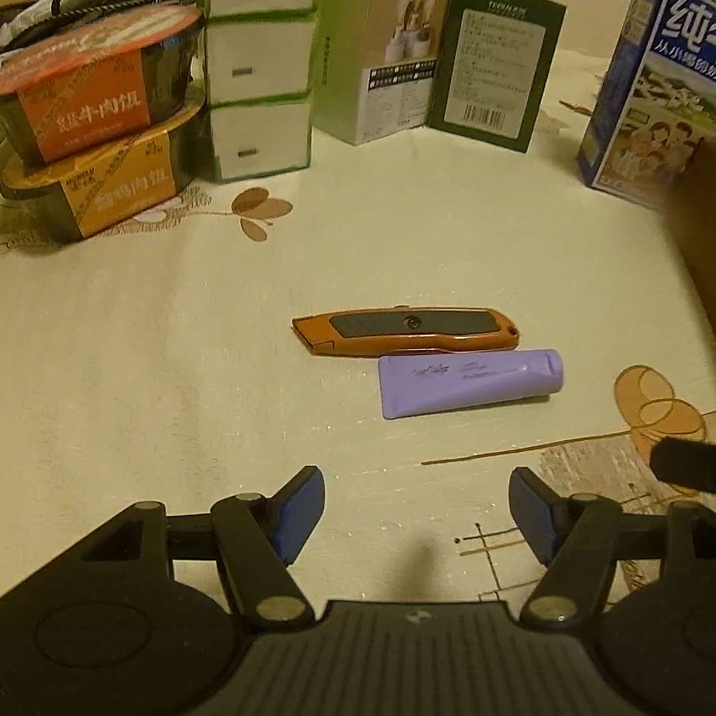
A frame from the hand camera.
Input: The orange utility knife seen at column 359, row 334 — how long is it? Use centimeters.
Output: 13.9 cm.
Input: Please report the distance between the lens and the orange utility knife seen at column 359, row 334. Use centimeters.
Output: 28.9 cm.
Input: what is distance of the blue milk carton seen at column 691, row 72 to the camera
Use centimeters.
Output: 35.9 cm.
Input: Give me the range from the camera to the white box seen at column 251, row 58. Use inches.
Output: 12.4 in.
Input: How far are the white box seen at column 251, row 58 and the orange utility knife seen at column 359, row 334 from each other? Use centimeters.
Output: 26.4 cm.
